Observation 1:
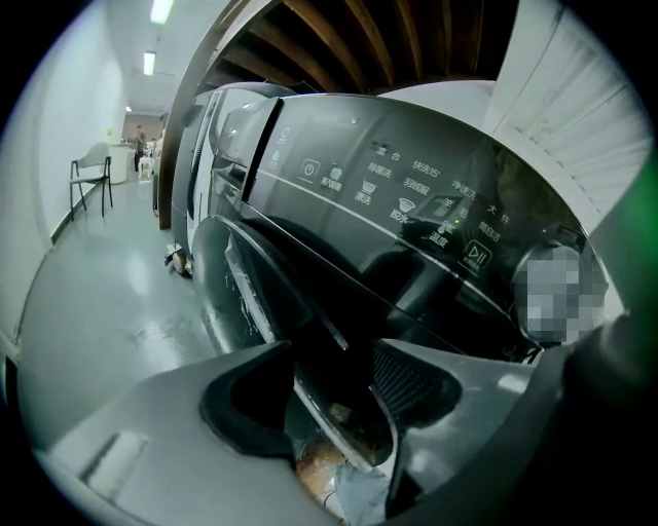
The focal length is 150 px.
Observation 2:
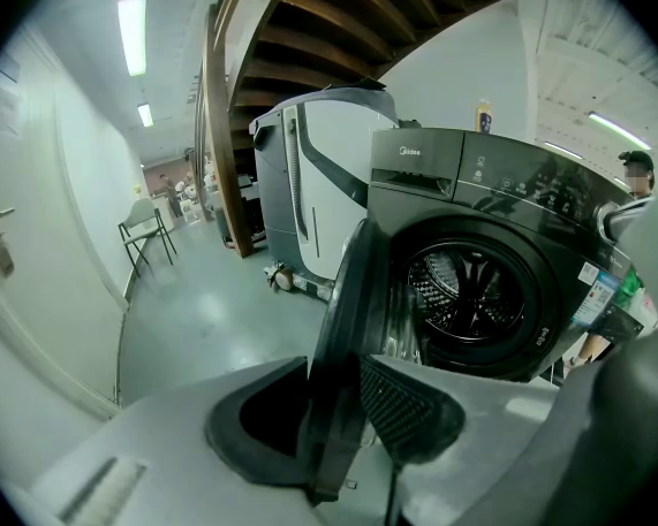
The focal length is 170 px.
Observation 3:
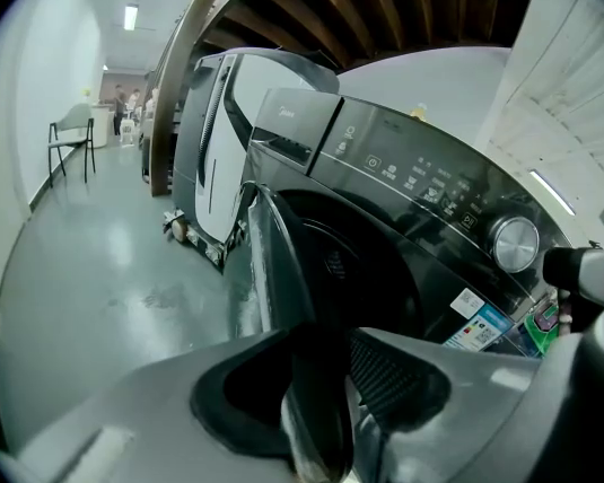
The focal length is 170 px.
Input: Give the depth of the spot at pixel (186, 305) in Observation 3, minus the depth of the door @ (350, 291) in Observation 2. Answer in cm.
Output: 58.4
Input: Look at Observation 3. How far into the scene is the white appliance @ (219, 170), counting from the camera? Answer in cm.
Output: 60.9
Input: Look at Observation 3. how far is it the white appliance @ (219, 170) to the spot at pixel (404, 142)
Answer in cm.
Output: 64.4
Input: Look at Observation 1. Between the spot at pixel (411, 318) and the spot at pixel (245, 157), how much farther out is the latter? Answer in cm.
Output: 5.4
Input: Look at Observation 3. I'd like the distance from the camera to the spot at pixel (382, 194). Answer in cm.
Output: 19.6
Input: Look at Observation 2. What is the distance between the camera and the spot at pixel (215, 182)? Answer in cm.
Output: 139.5
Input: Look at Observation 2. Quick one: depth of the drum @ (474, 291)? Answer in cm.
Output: 66.0
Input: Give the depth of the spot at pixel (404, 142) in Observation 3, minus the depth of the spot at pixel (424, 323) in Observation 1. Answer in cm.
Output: 6.9
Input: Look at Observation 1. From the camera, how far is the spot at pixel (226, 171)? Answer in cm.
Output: 19.2
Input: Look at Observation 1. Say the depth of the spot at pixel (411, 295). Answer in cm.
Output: 9.7
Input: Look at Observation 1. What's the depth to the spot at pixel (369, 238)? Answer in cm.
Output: 10.3
